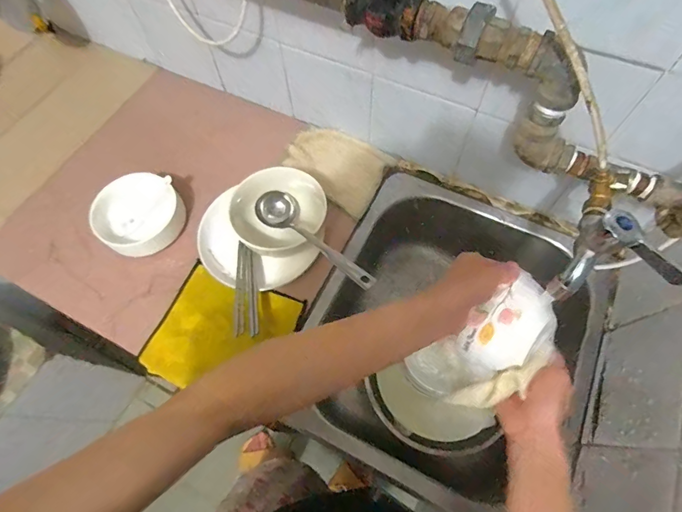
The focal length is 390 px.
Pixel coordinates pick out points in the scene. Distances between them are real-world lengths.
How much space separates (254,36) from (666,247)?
0.608 meters

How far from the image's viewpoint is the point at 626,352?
45.3cm

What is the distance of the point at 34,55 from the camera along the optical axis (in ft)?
2.467

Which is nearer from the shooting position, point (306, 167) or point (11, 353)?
point (306, 167)

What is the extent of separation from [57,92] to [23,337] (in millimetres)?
577

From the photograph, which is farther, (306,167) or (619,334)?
(306,167)

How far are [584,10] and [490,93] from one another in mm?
128

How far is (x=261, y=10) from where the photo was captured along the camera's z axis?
0.526 metres

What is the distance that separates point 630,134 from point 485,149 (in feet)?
0.541

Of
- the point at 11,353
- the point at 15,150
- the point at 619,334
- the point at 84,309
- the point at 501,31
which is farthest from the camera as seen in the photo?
the point at 11,353

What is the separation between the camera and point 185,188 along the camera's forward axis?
59.1 centimetres

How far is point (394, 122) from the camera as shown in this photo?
0.586 meters

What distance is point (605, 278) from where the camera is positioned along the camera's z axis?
552 mm

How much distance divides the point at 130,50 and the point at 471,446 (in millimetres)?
909

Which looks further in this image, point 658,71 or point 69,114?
point 69,114

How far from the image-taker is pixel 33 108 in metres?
0.716

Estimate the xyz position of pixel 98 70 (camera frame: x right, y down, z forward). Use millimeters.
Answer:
(-466, -356, 742)

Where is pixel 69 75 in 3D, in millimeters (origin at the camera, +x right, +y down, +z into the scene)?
(-524, -348, 746)

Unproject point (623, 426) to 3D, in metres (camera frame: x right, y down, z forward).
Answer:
(0.296, 0.179, 0.405)

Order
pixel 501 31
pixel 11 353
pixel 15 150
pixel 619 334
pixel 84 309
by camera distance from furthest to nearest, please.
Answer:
1. pixel 11 353
2. pixel 15 150
3. pixel 84 309
4. pixel 619 334
5. pixel 501 31

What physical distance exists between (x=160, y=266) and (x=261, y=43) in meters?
0.368

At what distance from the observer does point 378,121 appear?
0.597 meters

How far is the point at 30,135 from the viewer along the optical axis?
0.714m
